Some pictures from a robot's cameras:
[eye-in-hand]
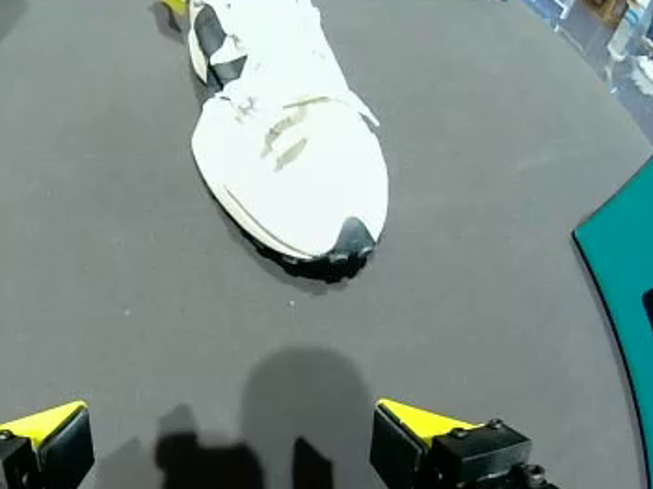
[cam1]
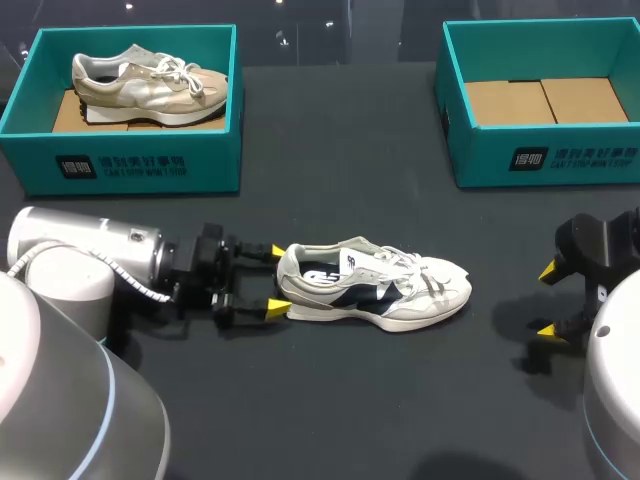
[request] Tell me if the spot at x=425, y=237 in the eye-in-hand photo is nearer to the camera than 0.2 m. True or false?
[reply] false
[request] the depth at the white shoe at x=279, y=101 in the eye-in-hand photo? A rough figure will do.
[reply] 0.21 m
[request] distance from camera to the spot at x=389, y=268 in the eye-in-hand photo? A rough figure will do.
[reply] 0.26 m
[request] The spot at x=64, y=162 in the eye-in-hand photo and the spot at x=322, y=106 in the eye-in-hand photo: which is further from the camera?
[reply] the spot at x=64, y=162 in the eye-in-hand photo
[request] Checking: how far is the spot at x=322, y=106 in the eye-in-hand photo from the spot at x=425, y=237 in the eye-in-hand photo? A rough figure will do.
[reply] 0.12 m
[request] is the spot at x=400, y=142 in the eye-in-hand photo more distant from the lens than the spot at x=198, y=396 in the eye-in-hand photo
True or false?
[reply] true
